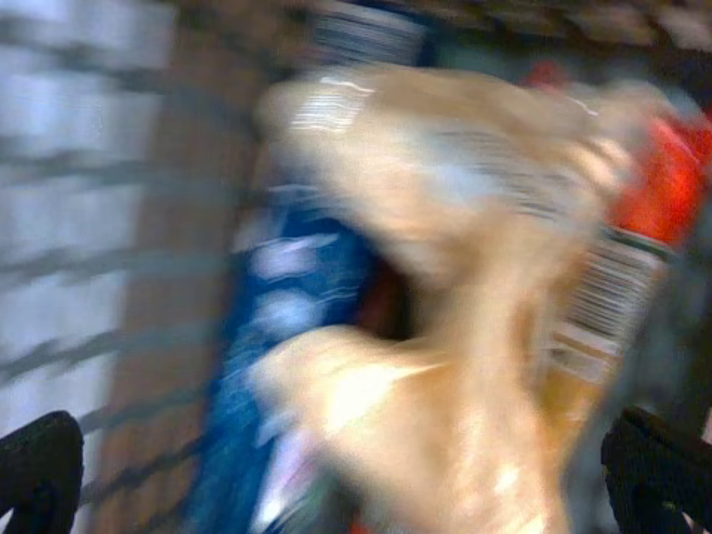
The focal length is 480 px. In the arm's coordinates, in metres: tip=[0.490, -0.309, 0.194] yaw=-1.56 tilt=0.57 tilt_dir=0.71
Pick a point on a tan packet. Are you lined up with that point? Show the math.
Tan packet: pixel (484, 297)
Where the gripper would land: (453, 354)
Gap right in the image ≈ 0.010 m
Gap up in the image ≈ 0.021 m
Image right, in the arm's axes = (cos(yaw), sin(yaw)) = (cos(-1.56), sin(-1.56)) = (0.011, -1.000)
Image up, in the arm's axes = (-sin(yaw), cos(yaw)) = (1.000, 0.011)
Move = gap right × image right + gap up × image up = 0.010 × (0.011, -1.000) + 0.021 × (1.000, 0.011) = (0.021, -0.010) m
Target = tip + move = (0.490, -0.309) + (0.021, -0.010) = (0.511, -0.319) m
Distance to move = √(0.021² + (-0.010)²) = 0.023 m
Lined up (within 0.02 m)? 0.023 ≥ 0.02, so no
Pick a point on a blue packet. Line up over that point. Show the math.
Blue packet: pixel (289, 297)
Where the gripper would land: (453, 354)
Gap right in the image ≈ -0.071 m
Gap up in the image ≈ 0.018 m
Image right, in the arm's axes = (cos(yaw), sin(yaw)) = (cos(-1.56), sin(-1.56)) = (0.011, -1.000)
Image up, in the arm's axes = (-sin(yaw), cos(yaw)) = (1.000, 0.011)
Move = gap right × image right + gap up × image up = -0.071 × (0.011, -1.000) + 0.018 × (1.000, 0.011) = (0.017, 0.071) m
Target = tip + move = (0.490, -0.309) + (0.017, 0.071) = (0.507, -0.238) m
Distance to move = √(0.017² + 0.071²) = 0.073 m
Lined up to begin with (within 0.02 m)? 0.073 ≥ 0.02, so no
